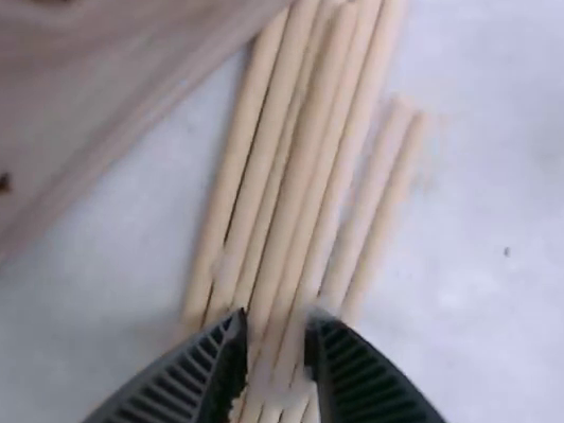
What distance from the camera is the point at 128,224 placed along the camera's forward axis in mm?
121

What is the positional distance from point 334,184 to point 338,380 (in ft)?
0.146

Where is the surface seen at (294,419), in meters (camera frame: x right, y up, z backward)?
(0.004, -0.061, -0.139)

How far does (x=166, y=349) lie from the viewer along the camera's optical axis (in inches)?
5.19

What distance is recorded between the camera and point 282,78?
10.8cm

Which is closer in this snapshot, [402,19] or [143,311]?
[402,19]

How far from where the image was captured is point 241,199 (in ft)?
0.382

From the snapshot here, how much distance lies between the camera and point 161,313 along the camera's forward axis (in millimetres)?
128

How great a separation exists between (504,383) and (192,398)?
0.089m

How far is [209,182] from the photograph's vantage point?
117mm

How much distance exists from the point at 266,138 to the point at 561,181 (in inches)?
2.75

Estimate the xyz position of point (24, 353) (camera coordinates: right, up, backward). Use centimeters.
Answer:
(-7.3, -4.0, -13.4)

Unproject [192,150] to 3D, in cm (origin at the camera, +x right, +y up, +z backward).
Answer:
(-2.1, 1.5, -11.4)

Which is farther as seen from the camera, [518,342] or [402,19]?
[518,342]

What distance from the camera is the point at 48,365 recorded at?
0.135m

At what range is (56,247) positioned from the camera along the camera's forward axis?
12.3 centimetres

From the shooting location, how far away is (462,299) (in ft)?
0.409

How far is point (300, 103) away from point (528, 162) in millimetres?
55

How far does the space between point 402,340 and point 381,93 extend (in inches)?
2.57
